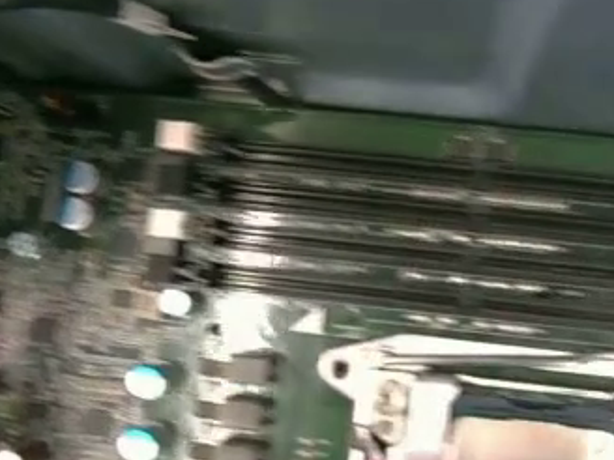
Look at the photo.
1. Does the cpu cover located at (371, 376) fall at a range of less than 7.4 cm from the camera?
no
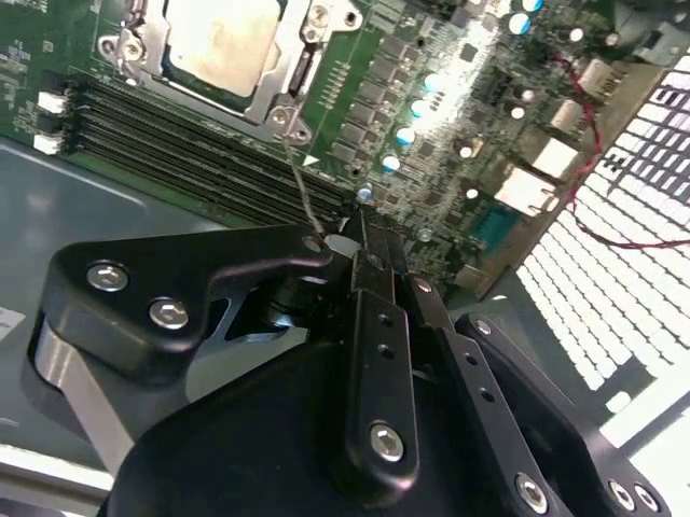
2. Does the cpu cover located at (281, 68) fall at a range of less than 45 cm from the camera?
yes
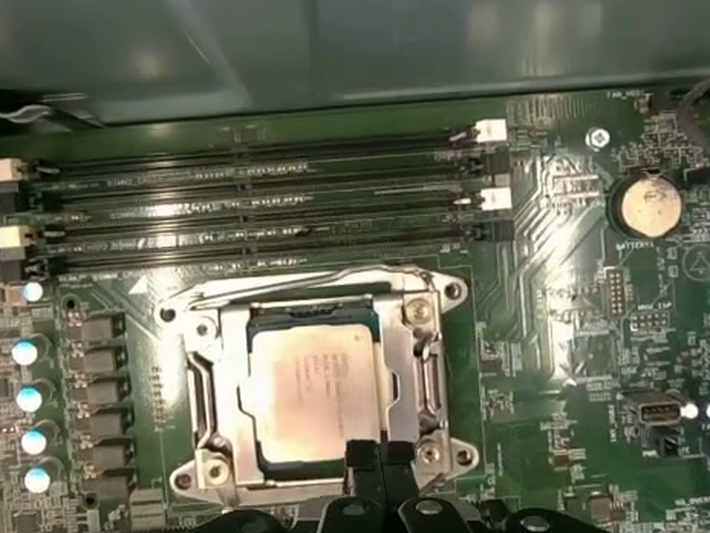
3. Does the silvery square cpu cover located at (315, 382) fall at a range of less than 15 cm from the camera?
no
